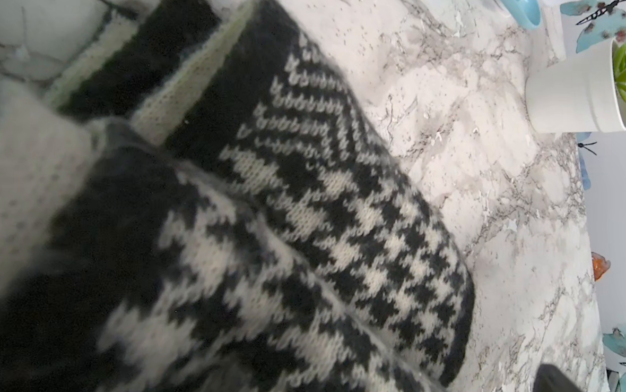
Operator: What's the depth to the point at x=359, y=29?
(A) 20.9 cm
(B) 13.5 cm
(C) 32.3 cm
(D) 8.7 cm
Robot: A
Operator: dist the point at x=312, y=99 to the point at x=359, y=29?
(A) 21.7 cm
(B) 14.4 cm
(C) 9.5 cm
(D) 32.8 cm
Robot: C
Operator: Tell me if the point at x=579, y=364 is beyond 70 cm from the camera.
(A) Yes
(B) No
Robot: B
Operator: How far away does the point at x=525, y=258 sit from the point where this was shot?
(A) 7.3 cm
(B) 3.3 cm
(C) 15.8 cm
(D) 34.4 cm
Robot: D
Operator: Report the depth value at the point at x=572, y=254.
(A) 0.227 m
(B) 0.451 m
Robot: B
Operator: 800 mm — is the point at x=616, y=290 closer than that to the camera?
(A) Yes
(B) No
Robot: A
